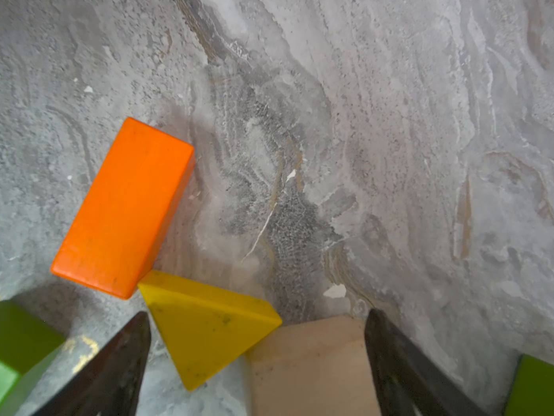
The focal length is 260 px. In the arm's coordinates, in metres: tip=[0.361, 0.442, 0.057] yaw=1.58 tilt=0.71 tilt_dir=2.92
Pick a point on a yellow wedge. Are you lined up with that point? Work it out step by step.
Yellow wedge: at (208, 323)
Going straight down, the gripper lands at: (256, 319)
Gap right in the image ≈ -0.018 m
Gap up in the image ≈ -0.001 m
Image right, in the arm's axes = (cos(yaw), sin(yaw)) = (cos(1.58), sin(1.58)) = (-0.009, 1.000)
Image up, in the arm's axes = (-sin(yaw), cos(yaw)) = (-1.000, -0.009)
Move = gap right × image right + gap up × image up = -0.018 × (-0.009, 1.000) + (-0.001) × (-1.000, -0.009) = (0.001, -0.018) m
Target = tip + move = (0.361, 0.442) + (0.001, -0.018) = (0.362, 0.424) m
Distance to move = √(0.001² + (-0.018)²) = 0.018 m
Lined up (within 0.02 m)? 0.018 < 0.02, so yes
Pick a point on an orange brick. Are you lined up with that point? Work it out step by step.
Orange brick: at (126, 208)
Going straight down, the gripper lands at: (256, 319)
Gap right in the image ≈ -0.051 m
Gap up in the image ≈ 0.038 m
Image right, in the arm's axes = (cos(yaw), sin(yaw)) = (cos(1.58), sin(1.58)) = (-0.009, 1.000)
Image up, in the arm's axes = (-sin(yaw), cos(yaw)) = (-1.000, -0.009)
Move = gap right × image right + gap up × image up = -0.051 × (-0.009, 1.000) + 0.038 × (-1.000, -0.009) = (-0.038, -0.051) m
Target = tip + move = (0.361, 0.442) + (-0.038, -0.051) = (0.323, 0.391) m
Distance to move = √((-0.038)² + (-0.051)²) = 0.064 m
Lined up (within 0.02 m)? 0.064 ≥ 0.02, so no
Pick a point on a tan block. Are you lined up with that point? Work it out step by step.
Tan block: at (306, 365)
Going straight down, the gripper lands at: (256, 319)
Gap right in the image ≈ 0.021 m
Gap up in the image ≈ -0.017 m
Image right, in the arm's axes = (cos(yaw), sin(yaw)) = (cos(1.58), sin(1.58)) = (-0.009, 1.000)
Image up, in the arm's axes = (-sin(yaw), cos(yaw)) = (-1.000, -0.009)
Move = gap right × image right + gap up × image up = 0.021 × (-0.009, 1.000) + (-0.017) × (-1.000, -0.009) = (0.017, 0.021) m
Target = tip + move = (0.361, 0.442) + (0.017, 0.021) = (0.378, 0.463) m
Distance to move = √(0.017² + 0.021²) = 0.027 m
Lined up (within 0.02 m)? 0.027 ≥ 0.02, so no
